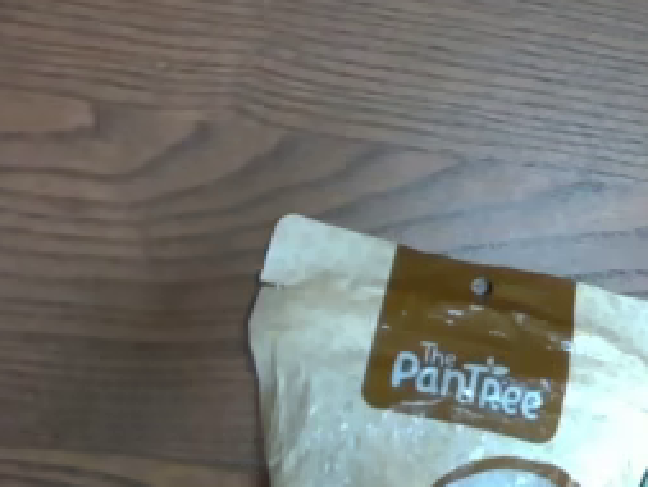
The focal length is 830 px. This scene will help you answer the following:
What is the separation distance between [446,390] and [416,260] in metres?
0.054

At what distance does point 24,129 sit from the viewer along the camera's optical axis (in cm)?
32.6

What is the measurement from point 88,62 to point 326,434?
0.518 feet

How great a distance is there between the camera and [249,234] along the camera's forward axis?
0.317 m

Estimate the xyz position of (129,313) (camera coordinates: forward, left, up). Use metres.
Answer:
(0.317, 0.067, -0.026)

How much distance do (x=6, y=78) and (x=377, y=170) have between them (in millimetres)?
132

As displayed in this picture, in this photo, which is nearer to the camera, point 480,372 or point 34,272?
point 480,372

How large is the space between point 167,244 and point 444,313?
103 mm

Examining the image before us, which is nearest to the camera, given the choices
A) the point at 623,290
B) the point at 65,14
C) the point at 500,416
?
the point at 500,416

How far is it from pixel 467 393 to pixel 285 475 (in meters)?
0.066

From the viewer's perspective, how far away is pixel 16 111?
0.326 metres

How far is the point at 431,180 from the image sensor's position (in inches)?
12.42

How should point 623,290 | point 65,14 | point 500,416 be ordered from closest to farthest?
point 500,416
point 623,290
point 65,14

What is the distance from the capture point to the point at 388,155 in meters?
0.317

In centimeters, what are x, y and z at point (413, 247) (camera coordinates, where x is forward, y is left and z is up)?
(31.4, -3.4, -0.2)

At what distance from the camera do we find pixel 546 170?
0.313m

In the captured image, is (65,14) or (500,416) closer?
(500,416)

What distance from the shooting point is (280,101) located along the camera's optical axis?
0.321 metres

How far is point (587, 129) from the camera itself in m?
0.314

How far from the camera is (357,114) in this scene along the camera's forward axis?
0.319 m

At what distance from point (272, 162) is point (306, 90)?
0.096ft

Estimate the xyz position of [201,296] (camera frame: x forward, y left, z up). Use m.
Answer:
(0.316, 0.042, -0.020)

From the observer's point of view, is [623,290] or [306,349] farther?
[623,290]
